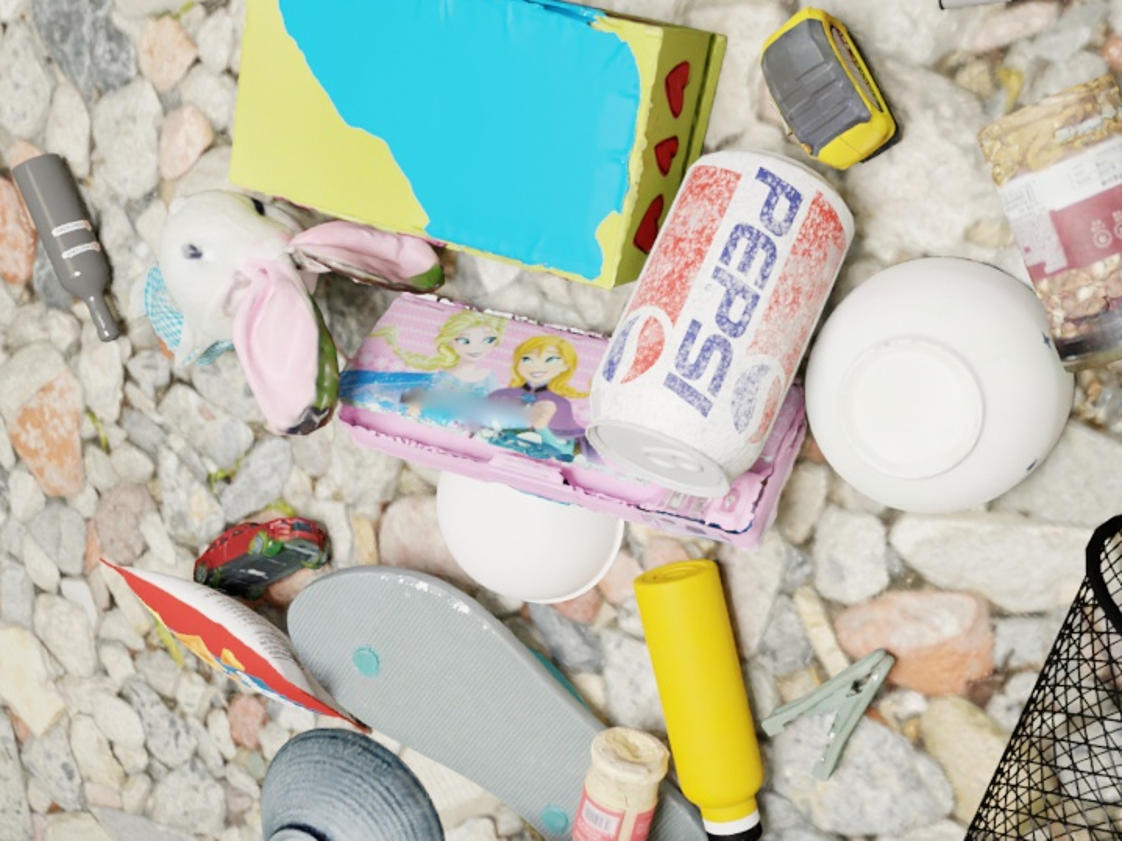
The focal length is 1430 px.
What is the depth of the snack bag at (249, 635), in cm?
82.3
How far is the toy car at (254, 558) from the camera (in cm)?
84.0
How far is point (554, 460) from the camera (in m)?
0.669
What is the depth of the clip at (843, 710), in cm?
69.9
